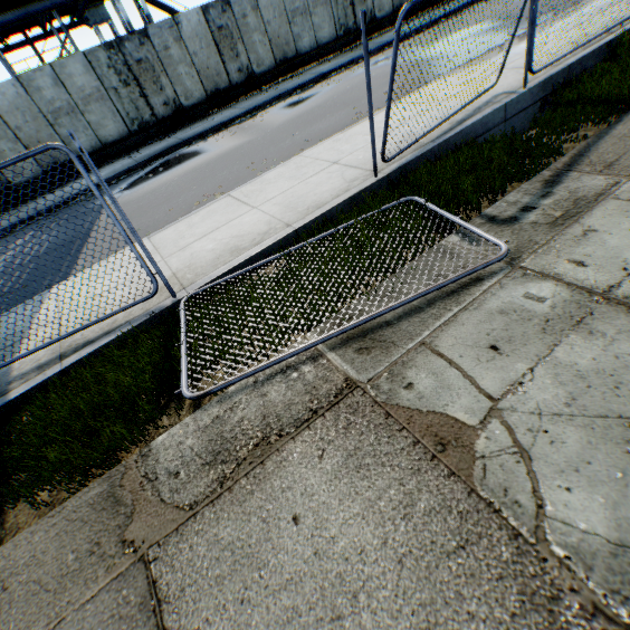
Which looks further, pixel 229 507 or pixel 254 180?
pixel 254 180

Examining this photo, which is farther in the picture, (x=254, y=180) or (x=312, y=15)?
(x=312, y=15)

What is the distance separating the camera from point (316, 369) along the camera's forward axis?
10.8 ft

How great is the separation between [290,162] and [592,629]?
8136 mm

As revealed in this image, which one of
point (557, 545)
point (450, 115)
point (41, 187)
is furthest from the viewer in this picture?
point (41, 187)

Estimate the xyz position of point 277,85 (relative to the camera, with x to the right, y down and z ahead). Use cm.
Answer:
(-172, -1047, 1664)

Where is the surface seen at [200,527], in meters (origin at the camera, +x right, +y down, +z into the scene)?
(-0.82, 1.53, 2.51)

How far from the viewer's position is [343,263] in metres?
4.38

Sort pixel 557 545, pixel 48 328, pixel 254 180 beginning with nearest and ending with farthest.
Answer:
1. pixel 557 545
2. pixel 48 328
3. pixel 254 180

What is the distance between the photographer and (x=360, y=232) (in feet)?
15.9

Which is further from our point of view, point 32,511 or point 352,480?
point 32,511

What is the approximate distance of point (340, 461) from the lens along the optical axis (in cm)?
258

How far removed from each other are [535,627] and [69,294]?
7.25 m

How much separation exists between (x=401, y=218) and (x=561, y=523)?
3865 mm

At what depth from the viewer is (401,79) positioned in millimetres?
11315

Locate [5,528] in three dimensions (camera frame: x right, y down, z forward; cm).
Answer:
(-285, 197, 320)

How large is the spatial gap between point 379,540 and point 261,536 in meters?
0.78

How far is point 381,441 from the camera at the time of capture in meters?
2.60

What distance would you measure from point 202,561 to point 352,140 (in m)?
7.85

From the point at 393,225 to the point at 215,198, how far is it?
5044 mm

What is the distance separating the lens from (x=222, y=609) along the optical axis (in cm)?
210

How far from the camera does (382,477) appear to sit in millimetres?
2409

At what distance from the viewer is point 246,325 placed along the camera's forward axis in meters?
4.14
